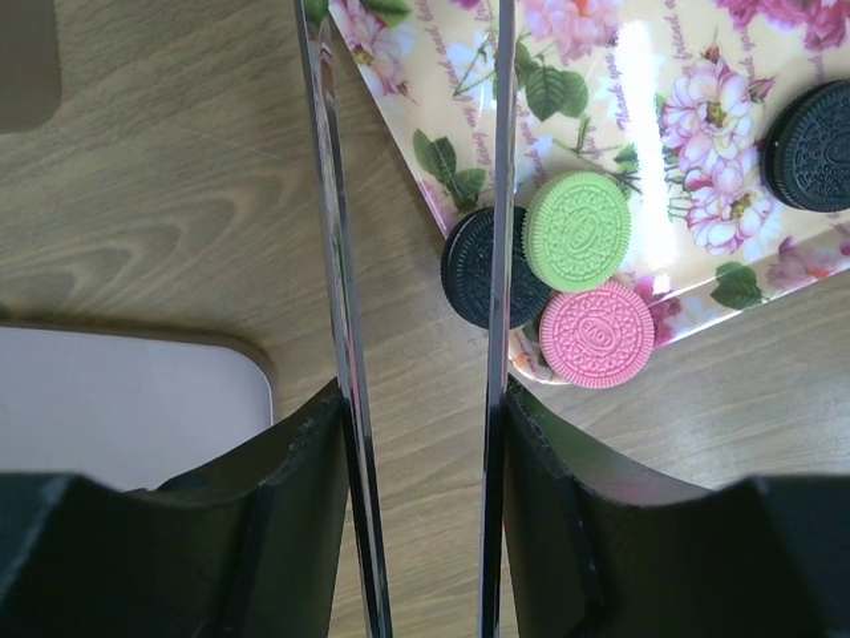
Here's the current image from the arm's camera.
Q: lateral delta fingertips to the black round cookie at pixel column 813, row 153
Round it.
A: Right 14 centimeters.
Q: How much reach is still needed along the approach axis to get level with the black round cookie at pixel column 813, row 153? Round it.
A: 8 centimeters.
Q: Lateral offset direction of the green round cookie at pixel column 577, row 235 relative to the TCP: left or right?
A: Right.
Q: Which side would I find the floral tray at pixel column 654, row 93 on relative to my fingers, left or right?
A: Right.
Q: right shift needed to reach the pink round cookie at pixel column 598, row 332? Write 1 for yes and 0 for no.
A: 1
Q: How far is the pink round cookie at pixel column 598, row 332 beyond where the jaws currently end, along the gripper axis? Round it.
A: 5 centimeters.
